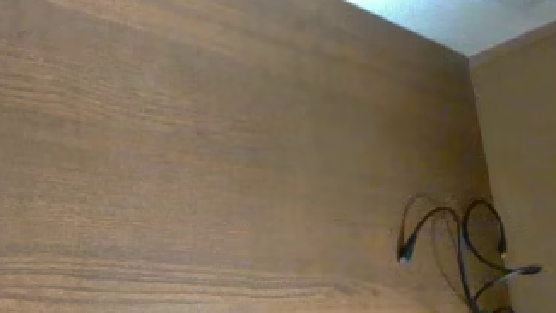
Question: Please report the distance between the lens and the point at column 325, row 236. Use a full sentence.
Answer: The distance from the camera to the point at column 325, row 236 is 0.684 m.

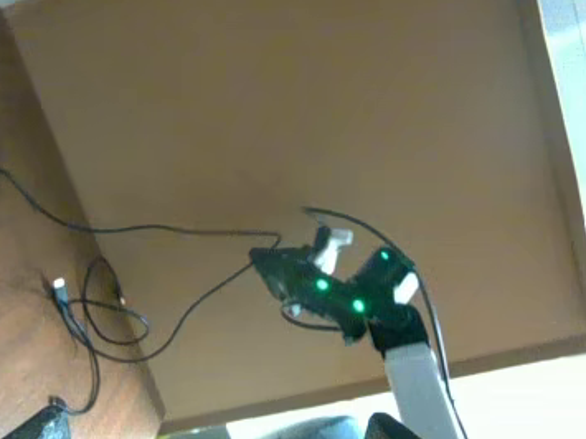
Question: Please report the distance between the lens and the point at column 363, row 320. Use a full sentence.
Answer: The distance from the camera to the point at column 363, row 320 is 0.682 m.

